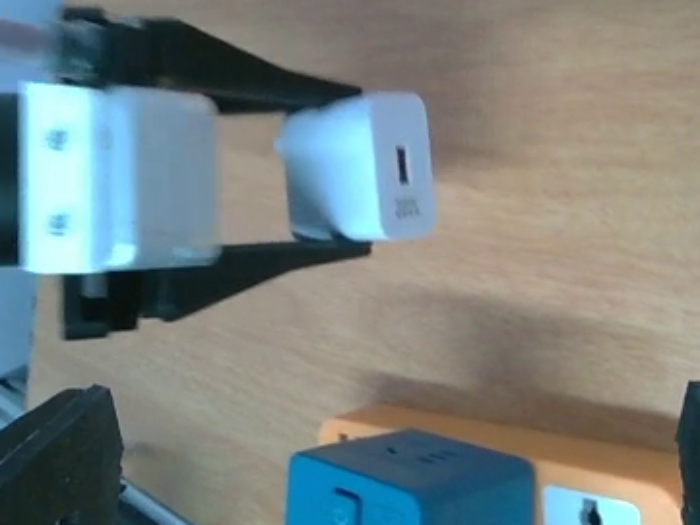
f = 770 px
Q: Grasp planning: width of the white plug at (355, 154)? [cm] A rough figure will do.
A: 5 cm.
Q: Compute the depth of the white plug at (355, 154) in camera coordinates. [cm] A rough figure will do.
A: 26 cm.
